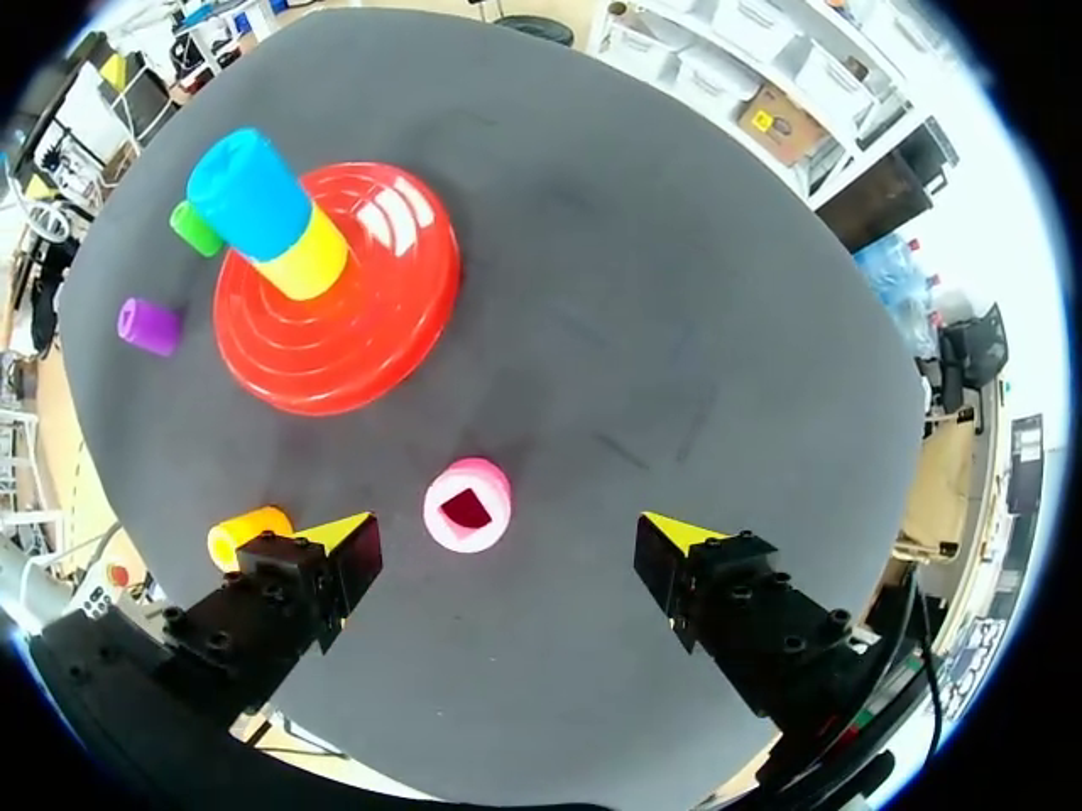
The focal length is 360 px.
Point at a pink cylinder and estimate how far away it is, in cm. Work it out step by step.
Location: (467, 499)
Opposite edges: (425, 506), (511, 506)
Apparent span = 511 − 425 = 86 px
Actual span ≈ 3.4 cm
Distance from the camera = focal length × actual span / apparent span = 360 × 3.4 / 86 = 14.2 cm
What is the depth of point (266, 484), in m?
0.18
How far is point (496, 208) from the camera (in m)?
0.21
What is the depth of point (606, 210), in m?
0.22
